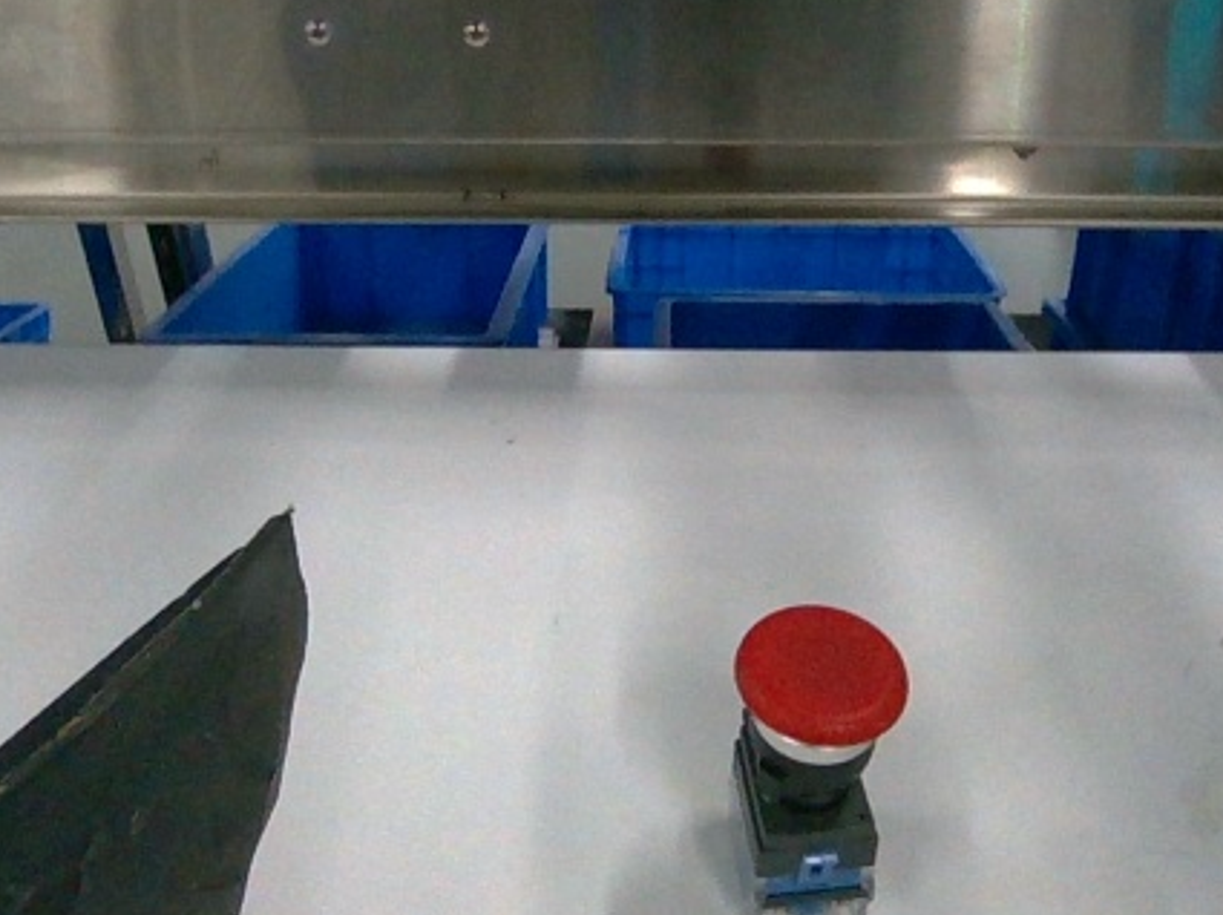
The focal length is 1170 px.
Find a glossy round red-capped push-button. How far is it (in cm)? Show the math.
Pixel: (821, 674)
Edges: (741, 649), (905, 704)
Apparent size = sqrt((905 - 741)^2 + (704 - 649)^2) = 173 px
Actual size ≈ 3.7 cm
Distance from the camera = focal length * actual size / apparent size = 1170 * 3.7 / 173 = 25.0 cm
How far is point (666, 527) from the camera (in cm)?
40.7
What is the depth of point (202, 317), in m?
1.125
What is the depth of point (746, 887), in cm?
28.9
